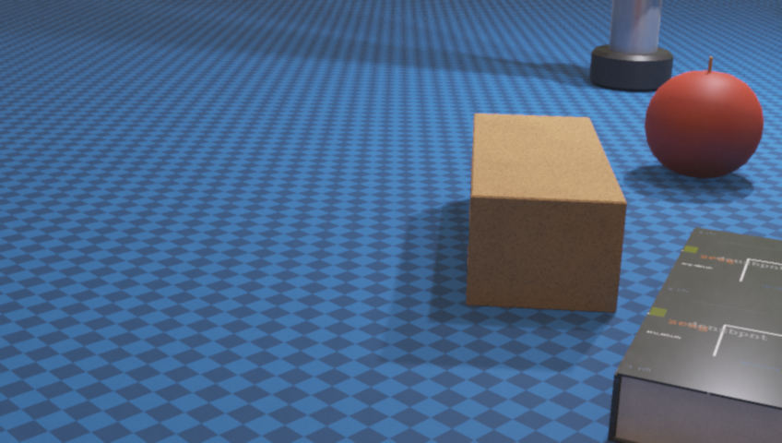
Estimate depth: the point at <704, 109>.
66.0 cm
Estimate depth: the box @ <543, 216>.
46.8 cm
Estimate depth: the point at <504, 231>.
47.2 cm
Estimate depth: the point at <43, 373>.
41.4 cm
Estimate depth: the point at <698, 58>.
116.8 cm
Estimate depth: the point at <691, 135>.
66.4 cm
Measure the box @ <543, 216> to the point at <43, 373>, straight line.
22.8 cm
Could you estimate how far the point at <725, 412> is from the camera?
35.2 cm
